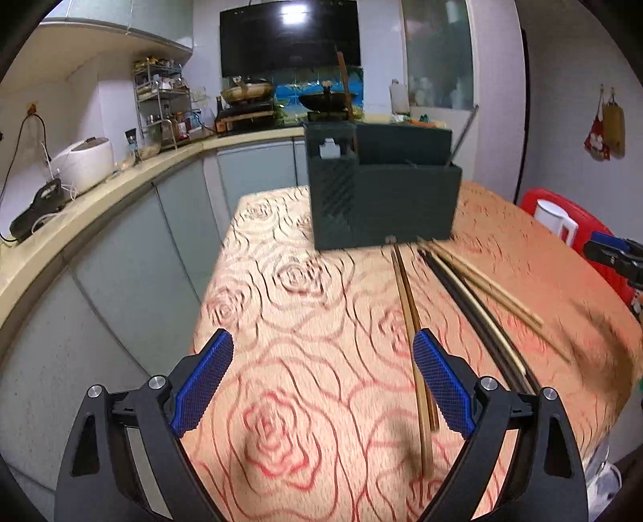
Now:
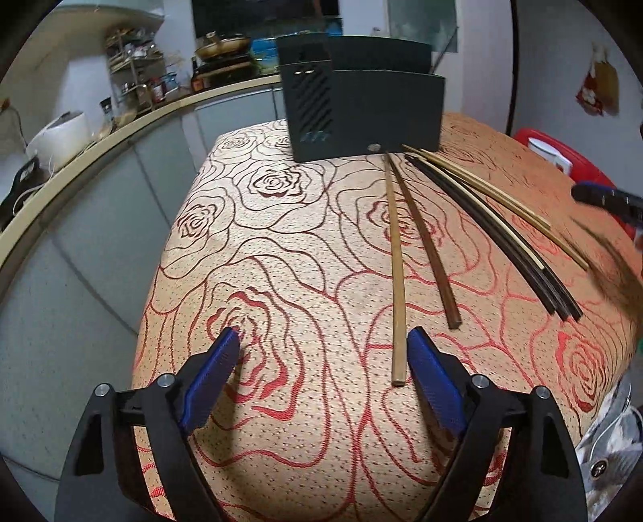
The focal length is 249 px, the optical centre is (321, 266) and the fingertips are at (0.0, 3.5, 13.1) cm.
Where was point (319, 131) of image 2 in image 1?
[341, 225]
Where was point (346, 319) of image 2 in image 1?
[355, 423]
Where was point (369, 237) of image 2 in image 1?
[379, 348]
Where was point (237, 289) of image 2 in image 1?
[268, 389]
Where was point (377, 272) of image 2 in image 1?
[382, 383]
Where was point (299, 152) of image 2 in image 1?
[321, 243]
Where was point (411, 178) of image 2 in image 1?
[421, 278]
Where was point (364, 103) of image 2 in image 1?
[385, 200]
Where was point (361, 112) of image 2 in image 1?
[381, 208]
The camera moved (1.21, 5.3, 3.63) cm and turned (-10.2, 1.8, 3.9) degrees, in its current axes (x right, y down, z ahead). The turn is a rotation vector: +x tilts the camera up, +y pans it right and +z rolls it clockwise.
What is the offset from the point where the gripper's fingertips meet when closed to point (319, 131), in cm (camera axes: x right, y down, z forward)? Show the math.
Match in image 1: (341, 225)
Lens distortion: too large to triangulate
Depth by eye ≈ 26.6 cm
Right of the camera ≈ -0.2 cm
Down from the camera ≈ -16.2 cm
From the fingertips = (right, down, depth) - fingertips = (-0.2, -16.2, 26.6) - (0.0, 3.5, 13.1) = (-0.2, -19.7, 13.5) cm
Would closing now pinch that exact spot? no
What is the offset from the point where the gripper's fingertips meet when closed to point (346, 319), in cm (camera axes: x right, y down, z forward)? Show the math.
Match in image 1: (355, 423)
Lens distortion: too large to triangulate
Depth by eye ≈ 13.5 cm
Right of the camera = (x - centre x) * depth / focal length = (346 - 321) * 13.5 / 249 = 1.4 cm
Down from the camera = (y - centre y) * depth / focal length = (319 - 266) * 13.5 / 249 = 2.9 cm
From the fingertips = (right, down, depth) - fingertips = (1.4, 2.9, 13.5) - (0.0, 3.5, 13.1) = (1.4, -0.6, 0.4) cm
Would closing now pinch that exact spot? maybe
